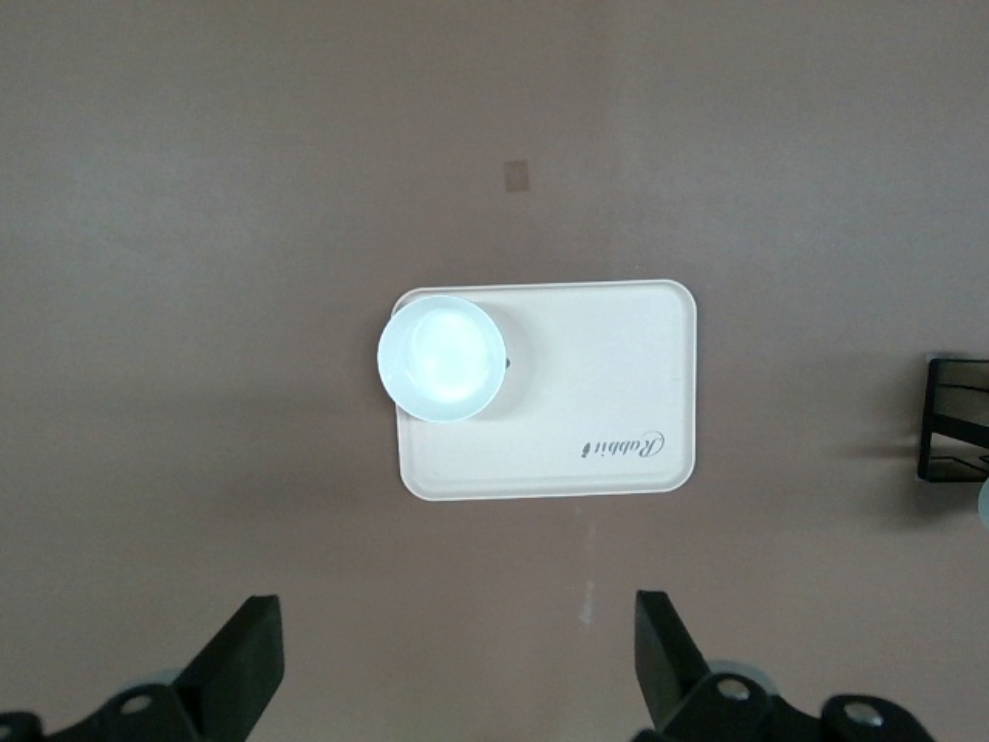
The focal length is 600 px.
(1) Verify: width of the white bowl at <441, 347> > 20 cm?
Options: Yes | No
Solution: No
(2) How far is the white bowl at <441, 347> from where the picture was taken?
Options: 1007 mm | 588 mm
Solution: 588 mm
